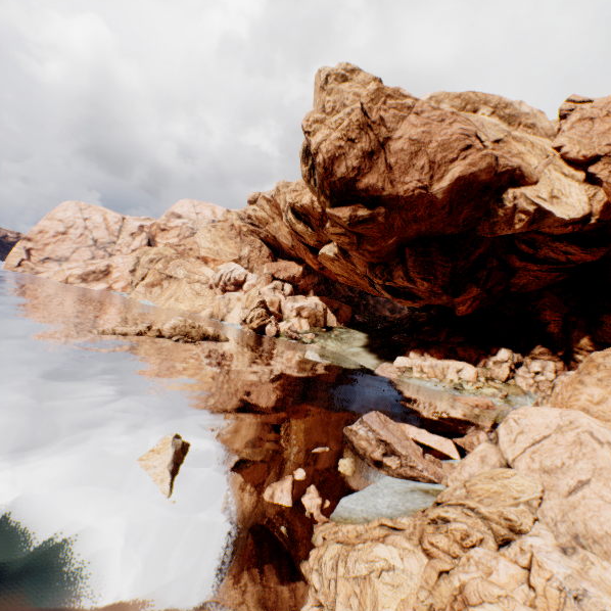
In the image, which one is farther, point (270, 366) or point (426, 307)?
point (426, 307)

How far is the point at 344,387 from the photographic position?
3263 cm

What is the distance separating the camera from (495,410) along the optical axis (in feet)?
118

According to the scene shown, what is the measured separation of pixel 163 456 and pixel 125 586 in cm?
532

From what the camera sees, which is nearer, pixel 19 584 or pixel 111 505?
pixel 19 584

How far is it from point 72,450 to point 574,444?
55.0ft

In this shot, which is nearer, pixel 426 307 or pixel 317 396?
pixel 317 396

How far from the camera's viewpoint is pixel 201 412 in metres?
19.3

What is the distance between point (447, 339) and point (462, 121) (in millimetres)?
28451

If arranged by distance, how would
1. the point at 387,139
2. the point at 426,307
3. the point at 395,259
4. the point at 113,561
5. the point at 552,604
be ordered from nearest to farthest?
the point at 552,604 < the point at 113,561 < the point at 387,139 < the point at 395,259 < the point at 426,307

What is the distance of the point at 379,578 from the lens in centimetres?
723

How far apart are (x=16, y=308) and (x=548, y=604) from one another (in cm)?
5302

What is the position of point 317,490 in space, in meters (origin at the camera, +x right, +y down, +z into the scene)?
(0.47, 7.54, 13.33)

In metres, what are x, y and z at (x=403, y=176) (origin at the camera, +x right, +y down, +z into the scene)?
(10.13, -13.45, 34.06)

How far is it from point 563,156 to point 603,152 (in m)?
3.45

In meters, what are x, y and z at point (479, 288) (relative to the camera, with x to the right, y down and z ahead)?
(22.06, -2.14, 41.65)

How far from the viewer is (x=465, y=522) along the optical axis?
7.80 metres

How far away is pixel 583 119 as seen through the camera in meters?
38.5

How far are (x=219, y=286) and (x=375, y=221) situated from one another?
50.7 meters

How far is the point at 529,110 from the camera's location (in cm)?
4572

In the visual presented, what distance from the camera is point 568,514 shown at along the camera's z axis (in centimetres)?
731

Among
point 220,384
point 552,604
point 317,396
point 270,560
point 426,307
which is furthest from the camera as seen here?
point 426,307

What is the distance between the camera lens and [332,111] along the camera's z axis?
38646 millimetres
